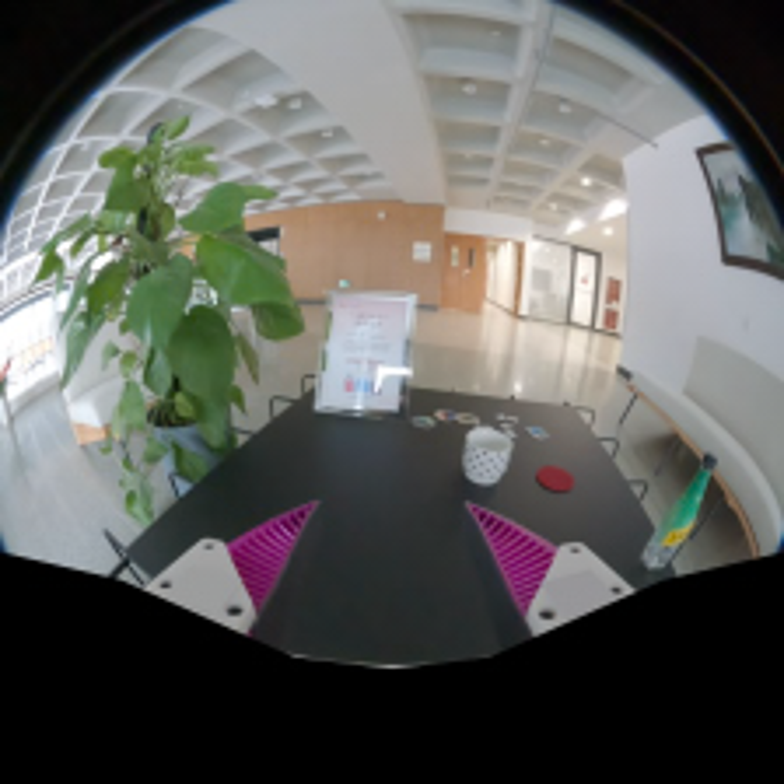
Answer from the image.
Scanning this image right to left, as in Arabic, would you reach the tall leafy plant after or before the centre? after
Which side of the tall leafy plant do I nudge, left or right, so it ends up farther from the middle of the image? right
